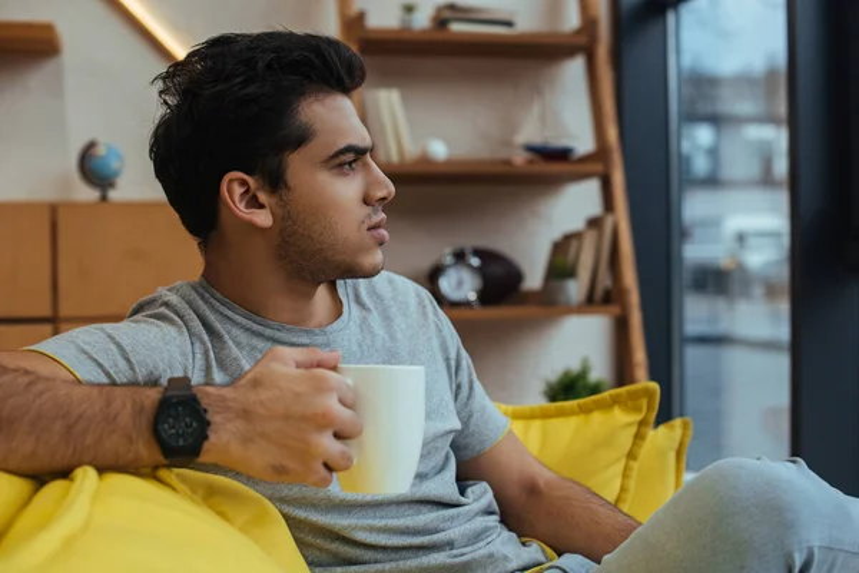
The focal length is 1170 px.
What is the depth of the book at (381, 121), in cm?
351.0
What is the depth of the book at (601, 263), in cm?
358.6
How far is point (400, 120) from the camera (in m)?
3.514
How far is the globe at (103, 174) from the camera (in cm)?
360.0
